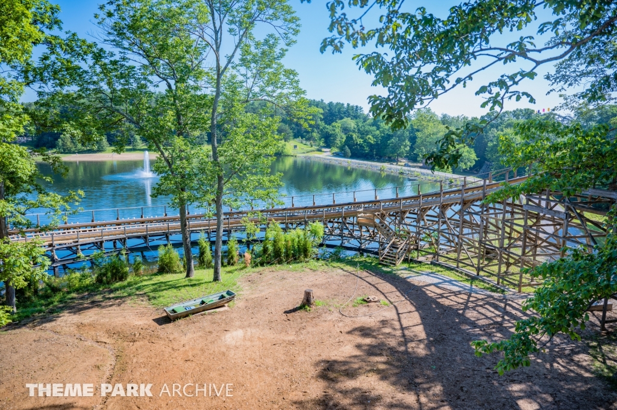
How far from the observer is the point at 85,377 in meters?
7.81

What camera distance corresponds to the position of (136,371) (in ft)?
26.5

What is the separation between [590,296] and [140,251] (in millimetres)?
23427

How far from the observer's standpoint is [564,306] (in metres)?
4.10

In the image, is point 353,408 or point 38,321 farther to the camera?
point 38,321

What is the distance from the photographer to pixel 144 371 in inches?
318

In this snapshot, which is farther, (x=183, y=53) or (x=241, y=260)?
(x=241, y=260)

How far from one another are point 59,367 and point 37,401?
46.6 inches

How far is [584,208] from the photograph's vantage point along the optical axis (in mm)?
10586

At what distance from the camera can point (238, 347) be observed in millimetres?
9164

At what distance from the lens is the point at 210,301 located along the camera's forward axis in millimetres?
11664

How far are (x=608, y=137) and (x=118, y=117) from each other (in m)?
16.3

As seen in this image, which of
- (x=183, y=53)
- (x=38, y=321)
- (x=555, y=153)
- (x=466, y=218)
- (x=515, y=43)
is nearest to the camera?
(x=515, y=43)

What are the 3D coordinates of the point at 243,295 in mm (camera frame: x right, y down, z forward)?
(-2284, 3178, 12953)

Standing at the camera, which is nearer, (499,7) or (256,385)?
(499,7)

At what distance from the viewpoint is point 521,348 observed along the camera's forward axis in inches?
166

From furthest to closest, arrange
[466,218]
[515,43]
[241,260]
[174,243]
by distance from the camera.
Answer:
[466,218] → [174,243] → [241,260] → [515,43]

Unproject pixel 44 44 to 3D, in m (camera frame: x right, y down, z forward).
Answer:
(-7.90, -4.81, 11.09)

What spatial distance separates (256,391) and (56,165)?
941cm

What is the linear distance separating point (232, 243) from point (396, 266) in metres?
7.71

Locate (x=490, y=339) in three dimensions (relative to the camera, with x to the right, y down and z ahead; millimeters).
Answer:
(4550, 3354, 9258)

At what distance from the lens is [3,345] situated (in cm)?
900

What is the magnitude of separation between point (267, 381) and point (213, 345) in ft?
7.01
